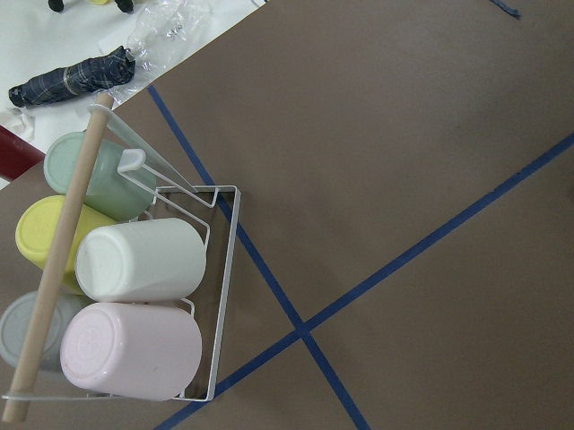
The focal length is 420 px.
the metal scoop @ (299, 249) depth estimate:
Metal scoop not visible.
cup rack position in the image:
(223, 305)
the point at (460, 400)–the point at (42, 234) distance:
37.3 centimeters.
3D dist the point at (52, 273) to the point at (264, 365):
21.1 centimeters.
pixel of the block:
Not in frame.
